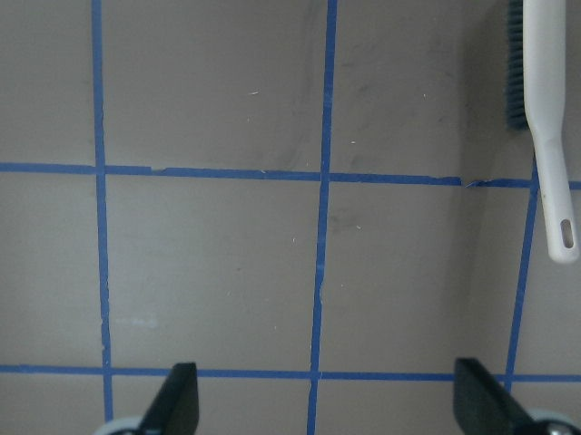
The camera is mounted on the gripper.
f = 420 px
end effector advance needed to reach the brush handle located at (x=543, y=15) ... 26.0 cm
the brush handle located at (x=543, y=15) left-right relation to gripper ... Right
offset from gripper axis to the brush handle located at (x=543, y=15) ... 22.1 cm to the right / 22.3 cm up
